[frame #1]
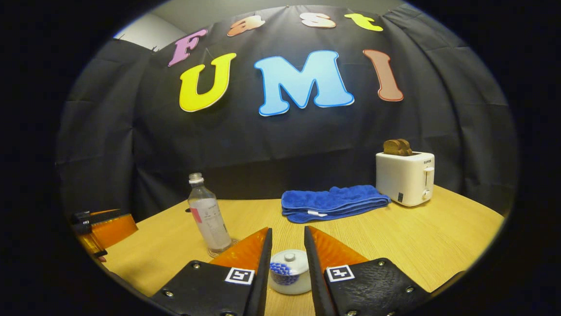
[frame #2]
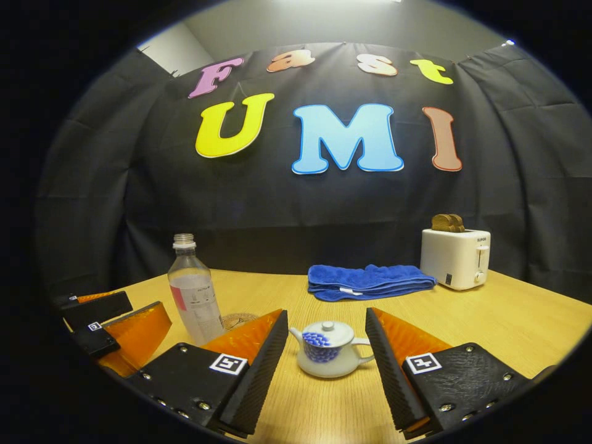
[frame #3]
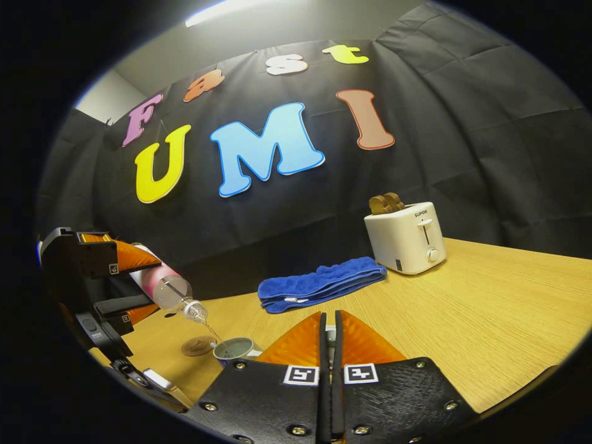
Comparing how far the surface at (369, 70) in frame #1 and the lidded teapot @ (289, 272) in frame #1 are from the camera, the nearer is the lidded teapot @ (289, 272) in frame #1.
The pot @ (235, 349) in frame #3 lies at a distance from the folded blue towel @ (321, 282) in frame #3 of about 30.8 cm.
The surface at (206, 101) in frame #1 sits 58.7 cm from the camera.
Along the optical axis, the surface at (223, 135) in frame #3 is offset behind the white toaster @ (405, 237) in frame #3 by 30.4 cm.
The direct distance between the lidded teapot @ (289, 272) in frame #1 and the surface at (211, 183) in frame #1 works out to 60.3 cm.
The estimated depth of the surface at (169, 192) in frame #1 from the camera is 65.7 cm.
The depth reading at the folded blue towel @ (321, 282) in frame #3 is 46.0 cm.
